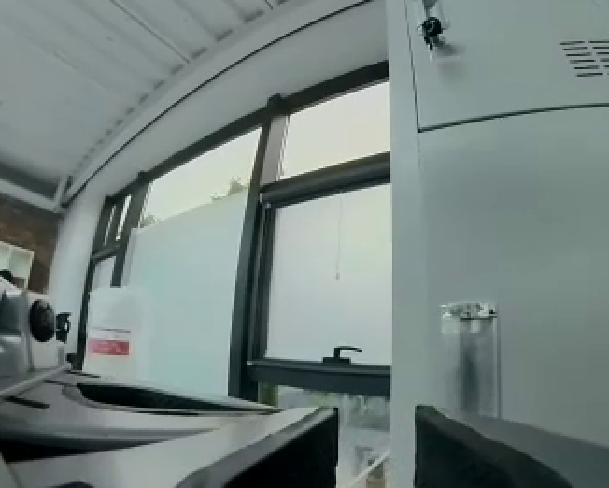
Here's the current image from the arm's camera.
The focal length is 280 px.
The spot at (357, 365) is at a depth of 965mm.
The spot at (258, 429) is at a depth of 80mm.
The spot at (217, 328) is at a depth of 1462mm.
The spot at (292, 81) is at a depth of 1624mm.
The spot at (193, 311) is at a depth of 1632mm.
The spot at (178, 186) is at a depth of 2265mm.
